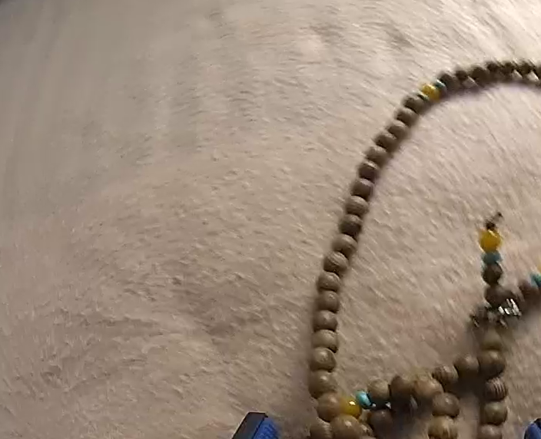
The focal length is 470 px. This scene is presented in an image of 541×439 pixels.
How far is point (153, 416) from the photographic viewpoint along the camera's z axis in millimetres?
126

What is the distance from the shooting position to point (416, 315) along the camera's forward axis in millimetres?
120

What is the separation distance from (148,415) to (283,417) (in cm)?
4.1

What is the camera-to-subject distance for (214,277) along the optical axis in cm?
14.1

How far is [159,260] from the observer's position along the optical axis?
0.491 feet

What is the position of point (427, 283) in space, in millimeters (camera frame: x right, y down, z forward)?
(43, 17, 123)

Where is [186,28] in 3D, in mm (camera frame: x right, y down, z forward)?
(-44, -90, 211)

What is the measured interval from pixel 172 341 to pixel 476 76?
0.135 metres

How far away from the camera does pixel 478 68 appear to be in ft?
0.502

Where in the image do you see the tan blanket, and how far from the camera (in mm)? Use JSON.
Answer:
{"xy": [86, 202], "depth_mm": 171}

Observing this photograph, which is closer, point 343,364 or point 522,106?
point 343,364

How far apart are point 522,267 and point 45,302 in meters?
0.157

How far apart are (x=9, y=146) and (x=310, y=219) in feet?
0.527

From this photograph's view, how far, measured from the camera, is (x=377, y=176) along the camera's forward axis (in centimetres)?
14.4

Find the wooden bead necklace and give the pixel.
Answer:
(493, 363)

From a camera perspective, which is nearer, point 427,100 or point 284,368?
point 284,368

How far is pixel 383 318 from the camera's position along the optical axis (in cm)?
12.2

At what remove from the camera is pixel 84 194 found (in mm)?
174

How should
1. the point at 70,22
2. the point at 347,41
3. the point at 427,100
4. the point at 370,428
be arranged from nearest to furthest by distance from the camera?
the point at 370,428 → the point at 427,100 → the point at 347,41 → the point at 70,22
